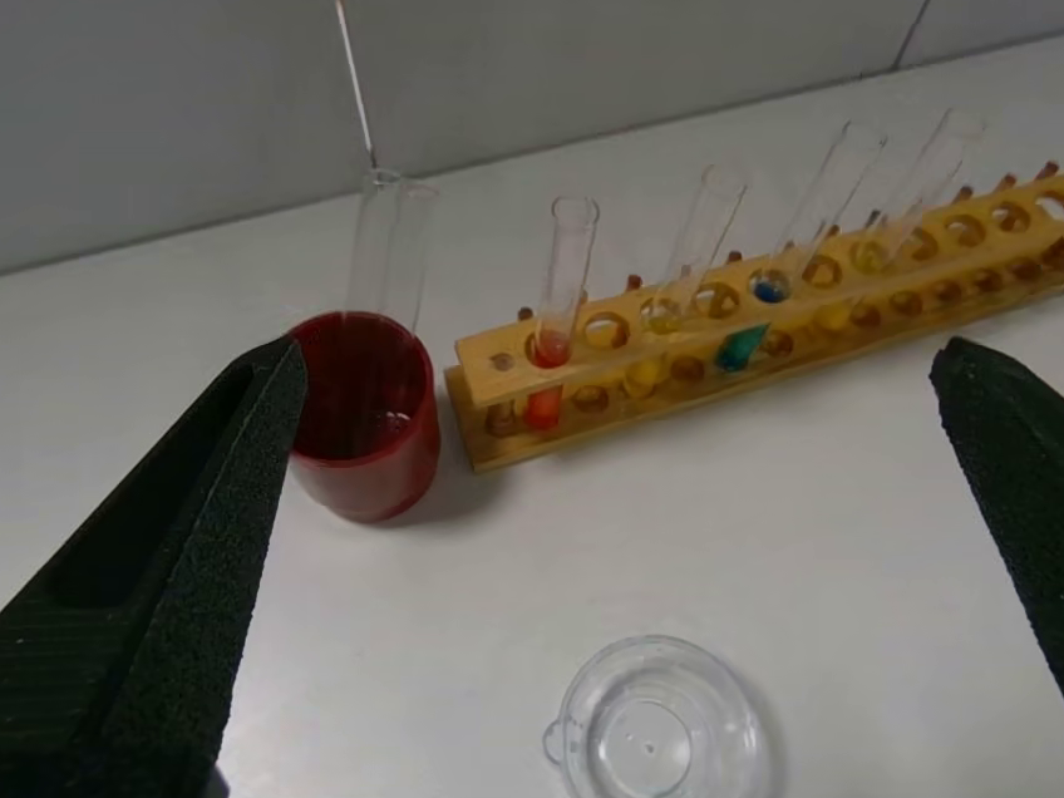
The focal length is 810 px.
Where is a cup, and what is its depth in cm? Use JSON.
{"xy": [363, 462], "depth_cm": 36.0}
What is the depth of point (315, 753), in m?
0.381
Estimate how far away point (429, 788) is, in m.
0.375
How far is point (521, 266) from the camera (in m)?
0.521
